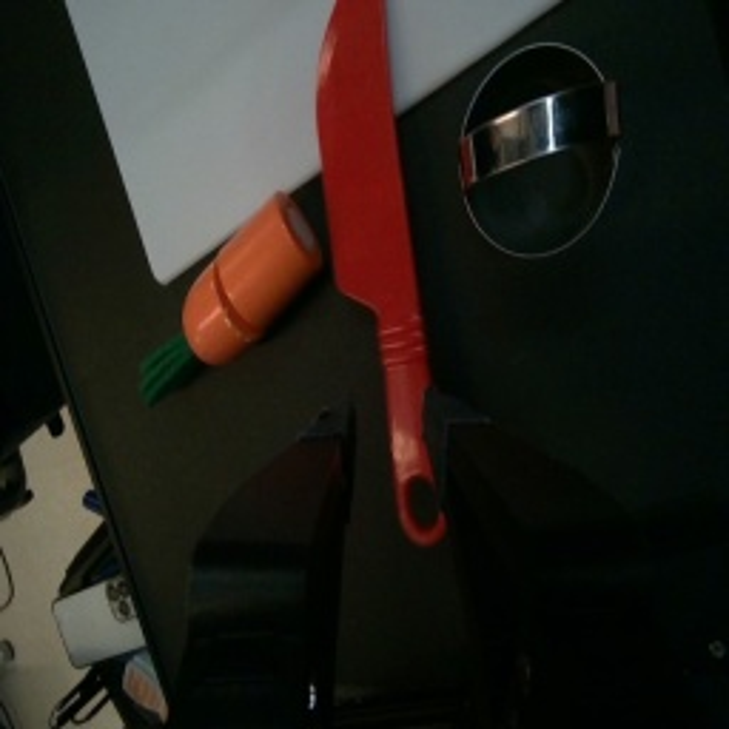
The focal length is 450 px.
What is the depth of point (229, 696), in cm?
6.5
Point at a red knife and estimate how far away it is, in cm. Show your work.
Location: (357, 138)
Opposite edges: (338, 278), (414, 269)
Apparent size = √((414 − 338)² + (278 − 269)²) = 77 px
Physical size ≈ 3.8 cm
Depth = focal length × physical size ÷ apparent size = 450 × 3.8 ÷ 77 = 22.2 cm
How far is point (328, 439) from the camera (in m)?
0.110
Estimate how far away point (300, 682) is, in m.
0.067
